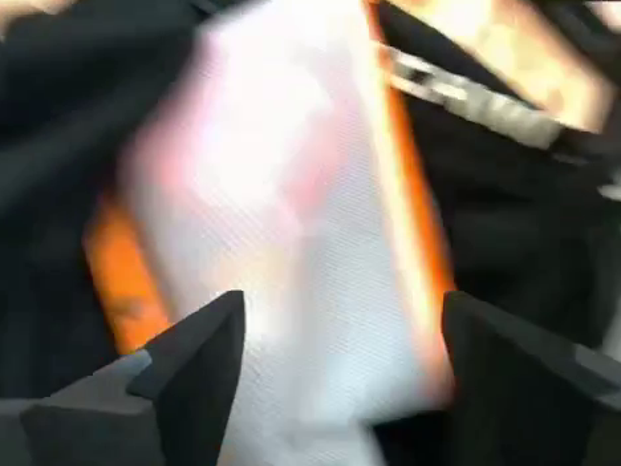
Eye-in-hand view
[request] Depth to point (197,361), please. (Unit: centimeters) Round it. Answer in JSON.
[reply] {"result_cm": 7}
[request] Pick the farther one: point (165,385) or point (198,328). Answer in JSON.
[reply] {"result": "point (198,328)"}
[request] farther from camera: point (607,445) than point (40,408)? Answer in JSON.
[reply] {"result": true}
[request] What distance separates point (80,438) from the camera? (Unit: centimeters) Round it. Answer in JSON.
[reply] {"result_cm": 4}
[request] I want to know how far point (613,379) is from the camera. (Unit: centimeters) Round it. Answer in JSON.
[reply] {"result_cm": 6}
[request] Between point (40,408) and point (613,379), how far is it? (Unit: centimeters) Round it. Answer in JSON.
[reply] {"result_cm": 7}
